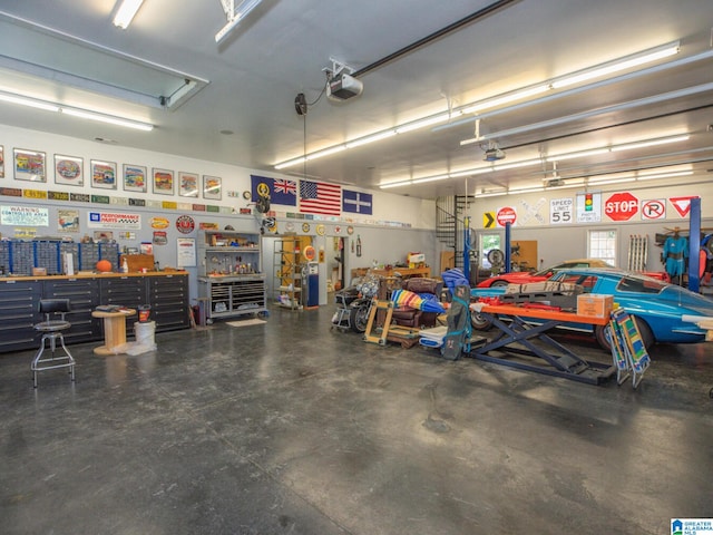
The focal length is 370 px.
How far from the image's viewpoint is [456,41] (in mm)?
3924

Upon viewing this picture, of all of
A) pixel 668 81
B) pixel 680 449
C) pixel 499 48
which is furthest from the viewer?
pixel 668 81

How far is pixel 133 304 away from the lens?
6.98 m

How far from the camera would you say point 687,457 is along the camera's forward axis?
2889mm

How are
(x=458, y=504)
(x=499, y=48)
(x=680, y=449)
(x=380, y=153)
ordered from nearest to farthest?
(x=458, y=504) → (x=680, y=449) → (x=499, y=48) → (x=380, y=153)

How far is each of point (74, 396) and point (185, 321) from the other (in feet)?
11.9

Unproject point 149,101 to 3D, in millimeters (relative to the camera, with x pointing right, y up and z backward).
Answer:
(-3041, 2434, -5414)

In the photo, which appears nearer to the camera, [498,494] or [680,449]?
[498,494]

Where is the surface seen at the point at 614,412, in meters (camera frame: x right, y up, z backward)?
(2.57, -1.45, -3.67)

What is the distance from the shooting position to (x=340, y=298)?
24.7 feet

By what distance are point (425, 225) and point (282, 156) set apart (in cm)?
810

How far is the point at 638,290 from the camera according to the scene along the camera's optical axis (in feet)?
18.7

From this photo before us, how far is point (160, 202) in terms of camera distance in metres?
8.00

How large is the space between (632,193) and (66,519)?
14.6 meters

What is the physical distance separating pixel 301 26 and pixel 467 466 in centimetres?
420

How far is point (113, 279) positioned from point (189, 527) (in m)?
5.89

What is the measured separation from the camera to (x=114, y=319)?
19.2 feet

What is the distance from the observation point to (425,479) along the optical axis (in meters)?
2.60

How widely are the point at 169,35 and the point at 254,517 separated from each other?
14.5 feet

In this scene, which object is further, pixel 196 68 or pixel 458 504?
pixel 196 68

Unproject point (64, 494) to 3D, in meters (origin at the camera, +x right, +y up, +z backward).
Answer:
(-1.95, -1.51, -2.45)

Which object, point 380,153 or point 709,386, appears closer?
point 709,386

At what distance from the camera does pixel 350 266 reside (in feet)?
40.4
